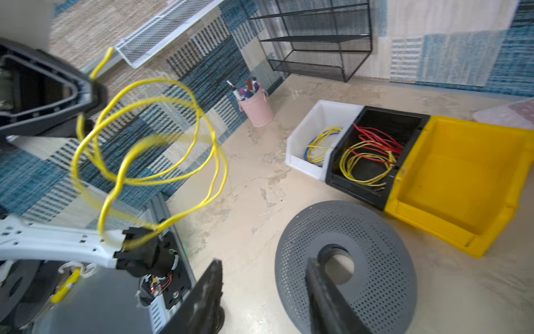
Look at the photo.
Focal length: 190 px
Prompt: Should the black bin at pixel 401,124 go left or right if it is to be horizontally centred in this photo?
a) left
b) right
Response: a)

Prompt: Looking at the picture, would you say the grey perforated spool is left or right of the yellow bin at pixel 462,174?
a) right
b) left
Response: b)

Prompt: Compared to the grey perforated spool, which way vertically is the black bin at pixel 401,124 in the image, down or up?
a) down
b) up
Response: b)

